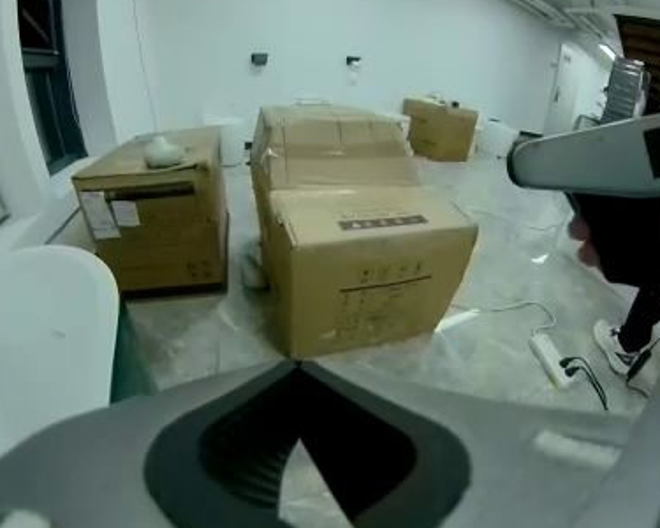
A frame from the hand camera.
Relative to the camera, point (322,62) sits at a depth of 2293 mm.
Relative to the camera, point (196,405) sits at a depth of 70 mm.
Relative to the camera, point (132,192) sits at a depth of 629 mm.
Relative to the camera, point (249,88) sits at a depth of 2220 mm.
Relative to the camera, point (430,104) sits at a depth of 2571 mm.
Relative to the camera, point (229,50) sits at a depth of 1923 mm.
